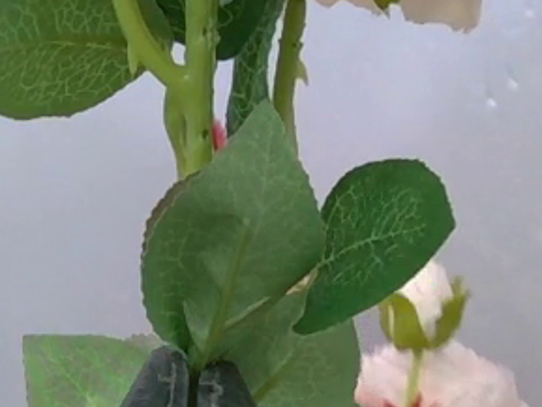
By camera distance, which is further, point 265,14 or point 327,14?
point 327,14

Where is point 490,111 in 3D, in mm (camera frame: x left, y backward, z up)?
(-118, -457, 49)

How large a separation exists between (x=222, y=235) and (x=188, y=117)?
21mm

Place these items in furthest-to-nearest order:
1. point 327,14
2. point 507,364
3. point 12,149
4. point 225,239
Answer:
point 12,149
point 507,364
point 327,14
point 225,239

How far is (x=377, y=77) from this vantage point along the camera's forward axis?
46.9 centimetres

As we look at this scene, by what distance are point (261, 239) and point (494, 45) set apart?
1.135ft

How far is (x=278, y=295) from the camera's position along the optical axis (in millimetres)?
134

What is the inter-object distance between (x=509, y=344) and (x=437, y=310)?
223mm

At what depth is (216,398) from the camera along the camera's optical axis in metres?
0.115

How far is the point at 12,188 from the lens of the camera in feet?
1.937

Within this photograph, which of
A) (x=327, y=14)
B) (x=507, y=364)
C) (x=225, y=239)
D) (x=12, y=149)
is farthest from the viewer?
(x=12, y=149)

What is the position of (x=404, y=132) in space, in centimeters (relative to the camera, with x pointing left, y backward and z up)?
(-7.5, -47.7, 4.0)

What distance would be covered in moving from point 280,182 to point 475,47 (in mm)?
344

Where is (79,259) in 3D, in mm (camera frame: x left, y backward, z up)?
(144, -600, -42)

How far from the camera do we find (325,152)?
49.8 cm

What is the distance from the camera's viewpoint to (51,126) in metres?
0.557

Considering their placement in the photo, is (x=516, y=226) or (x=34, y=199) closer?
(x=516, y=226)

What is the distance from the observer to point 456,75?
1.493ft

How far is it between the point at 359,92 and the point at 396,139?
0.114ft

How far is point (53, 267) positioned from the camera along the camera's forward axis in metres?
0.611

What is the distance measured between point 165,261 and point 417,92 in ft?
1.174

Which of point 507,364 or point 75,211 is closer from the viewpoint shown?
point 507,364

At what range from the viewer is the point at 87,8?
0.133 metres
